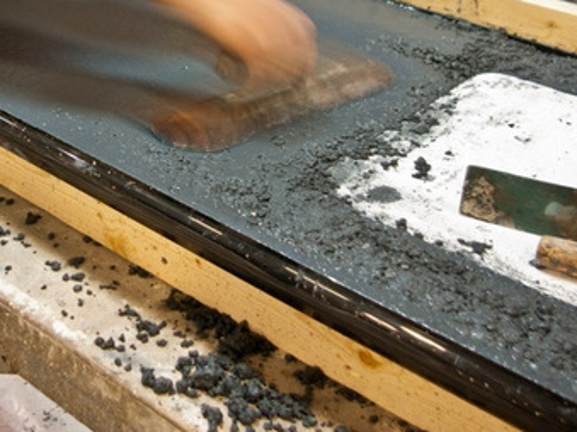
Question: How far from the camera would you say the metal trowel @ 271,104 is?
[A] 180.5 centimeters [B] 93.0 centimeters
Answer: A

